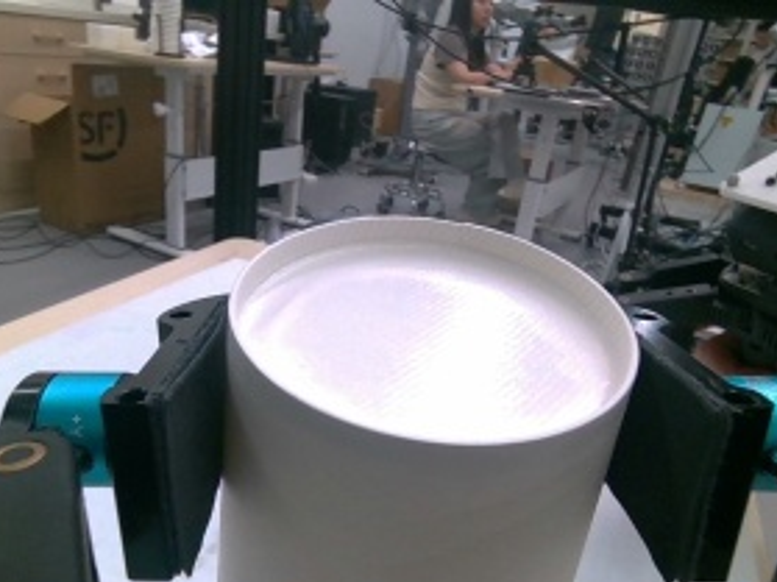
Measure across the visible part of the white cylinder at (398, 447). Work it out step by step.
True size ≈ 5.1 cm
Edge pixels: (230, 438), (605, 459)
Size in pixels = √((605 - 230)² + (459 - 438)²) = 376 px
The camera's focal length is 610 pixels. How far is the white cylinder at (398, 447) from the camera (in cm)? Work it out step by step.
Depth = focal length · true size / size in pixels = 610 · 5.1 / 376 = 8.3 cm
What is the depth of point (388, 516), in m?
0.074
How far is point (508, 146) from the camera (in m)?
3.045
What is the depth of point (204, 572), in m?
0.289
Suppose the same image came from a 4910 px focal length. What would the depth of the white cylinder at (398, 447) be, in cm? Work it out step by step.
Depth = focal length · true size / size in pixels = 4910 · 5.1 / 376 = 66.6 cm
